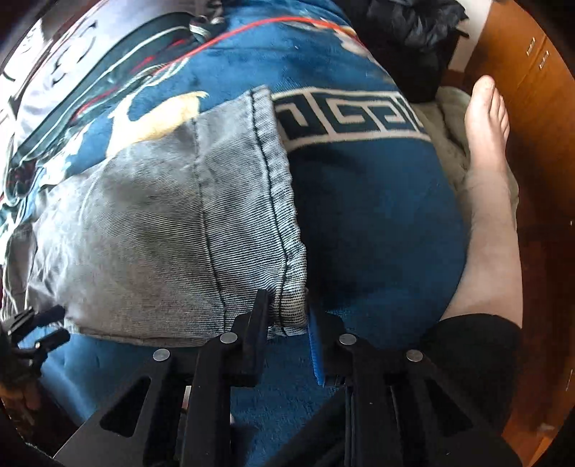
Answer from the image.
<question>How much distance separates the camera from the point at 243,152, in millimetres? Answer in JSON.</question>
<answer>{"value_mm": 125}</answer>
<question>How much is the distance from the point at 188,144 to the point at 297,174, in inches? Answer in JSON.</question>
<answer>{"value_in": 3.4}</answer>
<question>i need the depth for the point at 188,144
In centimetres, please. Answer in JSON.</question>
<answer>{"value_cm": 14.4}</answer>
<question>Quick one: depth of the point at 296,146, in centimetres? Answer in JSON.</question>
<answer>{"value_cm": 14.5}</answer>
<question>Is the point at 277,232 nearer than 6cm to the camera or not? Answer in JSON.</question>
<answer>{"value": false}</answer>
